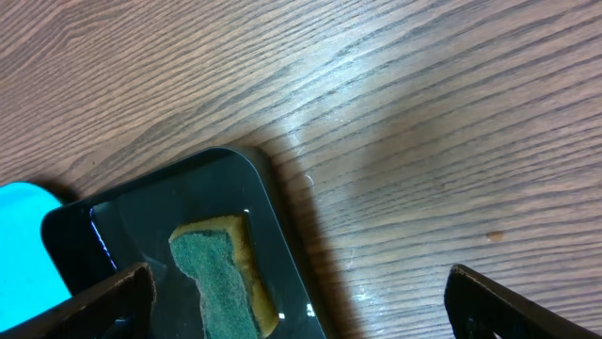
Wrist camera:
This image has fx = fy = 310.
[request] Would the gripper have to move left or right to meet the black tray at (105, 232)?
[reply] I'm going with left.
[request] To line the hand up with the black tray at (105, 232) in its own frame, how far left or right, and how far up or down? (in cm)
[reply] Move the gripper 16.5 centimetres to the left and 8.6 centimetres down.
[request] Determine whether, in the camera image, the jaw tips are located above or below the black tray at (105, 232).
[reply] In the camera image, the jaw tips are below the black tray at (105, 232).
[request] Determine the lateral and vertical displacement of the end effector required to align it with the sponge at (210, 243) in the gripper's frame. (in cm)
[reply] The in-plane displacement from the gripper axis to the sponge at (210, 243) amounts to 6.0 centimetres to the left and 6.1 centimetres down.
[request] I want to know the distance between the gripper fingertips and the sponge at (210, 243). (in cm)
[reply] I'd put it at 12.7 centimetres.
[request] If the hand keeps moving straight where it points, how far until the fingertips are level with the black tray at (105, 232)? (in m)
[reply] Estimated 0.140 metres.
